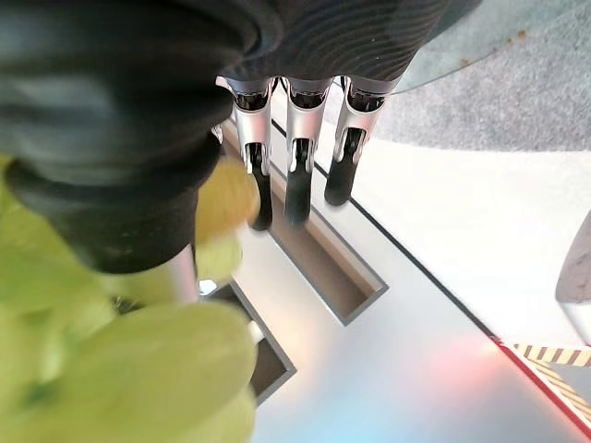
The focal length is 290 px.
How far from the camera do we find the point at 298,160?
14.5 centimetres

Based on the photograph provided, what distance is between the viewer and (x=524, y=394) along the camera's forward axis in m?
1.28

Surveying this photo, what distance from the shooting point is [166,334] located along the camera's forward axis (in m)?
0.08

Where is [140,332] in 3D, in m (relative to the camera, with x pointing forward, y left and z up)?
(0.077, 0.037, -0.026)

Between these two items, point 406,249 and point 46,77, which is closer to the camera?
point 46,77

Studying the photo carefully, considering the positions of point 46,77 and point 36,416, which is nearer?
point 46,77

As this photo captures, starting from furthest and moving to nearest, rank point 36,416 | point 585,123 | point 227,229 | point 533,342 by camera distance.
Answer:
point 533,342 > point 585,123 > point 227,229 > point 36,416

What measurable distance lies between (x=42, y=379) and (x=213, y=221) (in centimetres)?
6.5

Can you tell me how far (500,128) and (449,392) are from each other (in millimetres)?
1078

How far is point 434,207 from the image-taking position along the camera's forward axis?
119.5 centimetres

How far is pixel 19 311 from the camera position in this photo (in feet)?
0.23

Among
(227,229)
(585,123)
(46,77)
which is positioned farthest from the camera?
(585,123)

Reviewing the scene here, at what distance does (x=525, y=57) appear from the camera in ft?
2.27

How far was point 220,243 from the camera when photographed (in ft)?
0.36

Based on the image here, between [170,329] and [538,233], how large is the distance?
1.20m

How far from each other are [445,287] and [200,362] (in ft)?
5.29

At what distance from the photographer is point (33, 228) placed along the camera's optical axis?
7.8 centimetres

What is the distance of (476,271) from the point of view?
1.23m

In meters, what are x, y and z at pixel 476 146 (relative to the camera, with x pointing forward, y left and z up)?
(0.915, -0.611, 0.282)

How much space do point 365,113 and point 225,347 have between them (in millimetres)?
104

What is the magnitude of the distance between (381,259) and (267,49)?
59.83 inches

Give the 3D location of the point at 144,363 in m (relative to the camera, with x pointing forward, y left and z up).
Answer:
(0.073, 0.035, -0.032)

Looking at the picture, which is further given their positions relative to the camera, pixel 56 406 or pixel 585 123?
pixel 585 123
